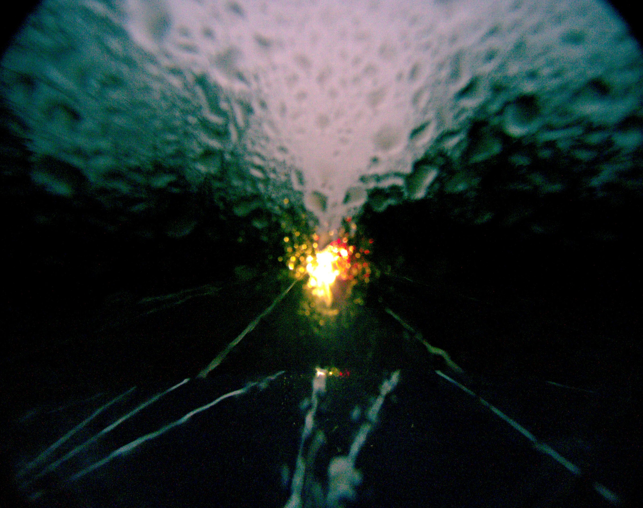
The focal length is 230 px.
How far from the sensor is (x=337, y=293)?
9.44 m

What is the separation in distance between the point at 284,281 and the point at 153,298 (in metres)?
7.03

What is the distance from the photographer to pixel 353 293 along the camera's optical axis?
9.26 meters

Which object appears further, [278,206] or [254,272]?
[278,206]

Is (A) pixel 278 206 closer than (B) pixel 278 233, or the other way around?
(A) pixel 278 206

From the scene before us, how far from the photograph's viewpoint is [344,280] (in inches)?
543

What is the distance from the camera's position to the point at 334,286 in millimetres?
11710

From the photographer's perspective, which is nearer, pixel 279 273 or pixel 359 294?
pixel 359 294

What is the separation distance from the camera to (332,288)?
10.9 metres

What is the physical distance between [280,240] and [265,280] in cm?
3109

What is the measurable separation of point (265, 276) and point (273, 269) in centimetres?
916

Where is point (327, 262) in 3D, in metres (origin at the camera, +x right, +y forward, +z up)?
(0.90, 39.49, -1.00)

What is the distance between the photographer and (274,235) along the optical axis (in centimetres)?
4075

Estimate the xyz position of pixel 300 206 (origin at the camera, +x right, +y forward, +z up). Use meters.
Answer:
(-4.54, 44.90, 9.99)

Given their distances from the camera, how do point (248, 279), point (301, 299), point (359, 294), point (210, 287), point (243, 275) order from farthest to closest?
point (243, 275), point (248, 279), point (210, 287), point (359, 294), point (301, 299)

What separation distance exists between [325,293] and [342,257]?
37.8 meters

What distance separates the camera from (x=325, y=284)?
12.5 meters

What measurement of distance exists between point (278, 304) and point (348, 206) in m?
65.9

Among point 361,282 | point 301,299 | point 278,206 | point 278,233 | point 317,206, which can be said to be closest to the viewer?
point 301,299

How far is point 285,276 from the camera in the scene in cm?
1898

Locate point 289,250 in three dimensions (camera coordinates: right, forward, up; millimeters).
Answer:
(-8778, 59926, 1501)

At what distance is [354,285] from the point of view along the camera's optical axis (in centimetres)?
1168

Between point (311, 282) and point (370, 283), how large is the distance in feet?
11.4
